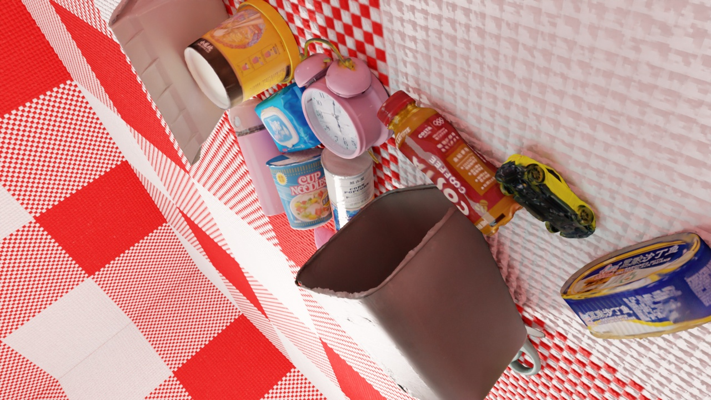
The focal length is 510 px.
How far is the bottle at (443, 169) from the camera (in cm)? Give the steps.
Edges: (387, 98), (510, 221)
Real size parallel to the image plane ≈ 18.1 cm
Size in the image = √((510 − 387)² + (221 − 98)²) = 174 px
Depth = focal length × real size / size in the image = 510 × 18.1 / 174 = 53.1 cm
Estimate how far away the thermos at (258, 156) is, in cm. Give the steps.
Edges: (242, 102), (282, 213)
Real size parallel to the image plane ≈ 20.5 cm
Size in the image = √((282 − 242)² + (213 − 102)²) = 118 px
Depth = focal length × real size / size in the image = 510 × 20.5 / 118 = 88.6 cm
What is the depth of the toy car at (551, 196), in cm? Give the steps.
Edges: (505, 161), (592, 233)
Real size parallel to the image plane ≈ 10.6 cm
Size in the image = √((592 − 505)² + (233 − 161)²) = 113 px
Depth = focal length × real size / size in the image = 510 × 10.6 / 113 = 47.8 cm
